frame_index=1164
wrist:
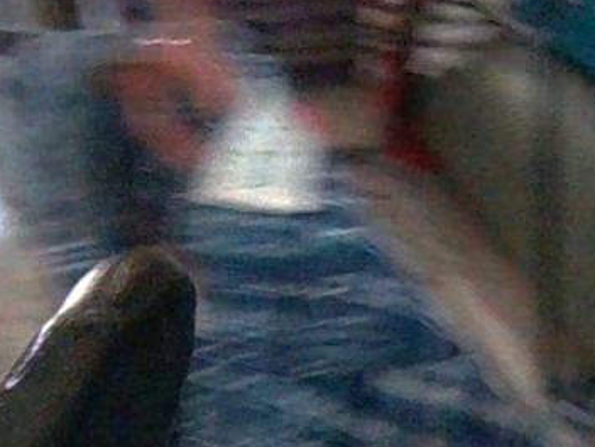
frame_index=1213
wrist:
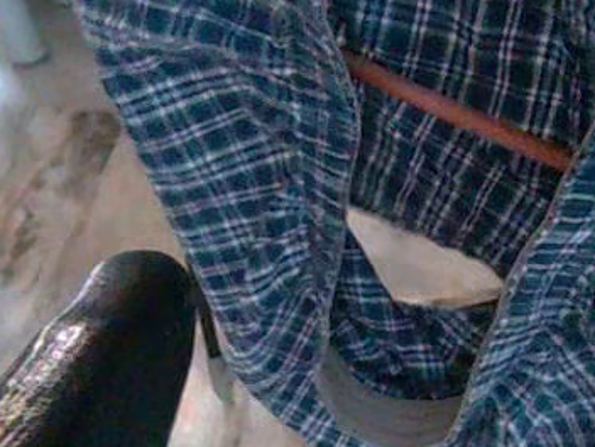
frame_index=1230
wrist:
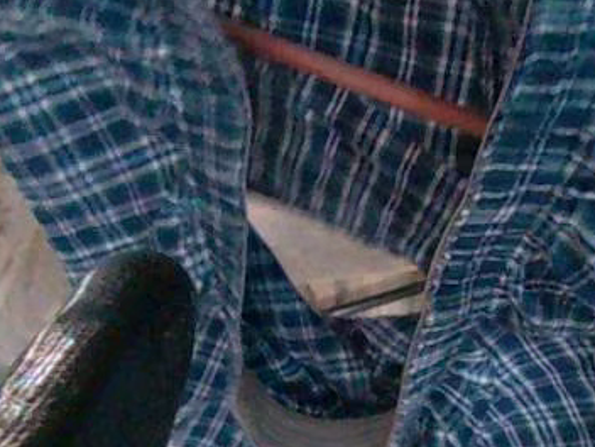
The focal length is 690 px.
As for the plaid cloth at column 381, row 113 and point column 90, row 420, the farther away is the plaid cloth at column 381, row 113.
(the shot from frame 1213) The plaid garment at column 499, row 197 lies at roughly 23 cm from the camera.
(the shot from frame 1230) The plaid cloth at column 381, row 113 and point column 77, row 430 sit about 17 cm from each other.
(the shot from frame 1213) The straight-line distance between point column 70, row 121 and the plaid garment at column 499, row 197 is 111 cm.
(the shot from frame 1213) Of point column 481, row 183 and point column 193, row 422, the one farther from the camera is point column 193, row 422.
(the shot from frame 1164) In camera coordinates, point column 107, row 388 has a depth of 7 cm.
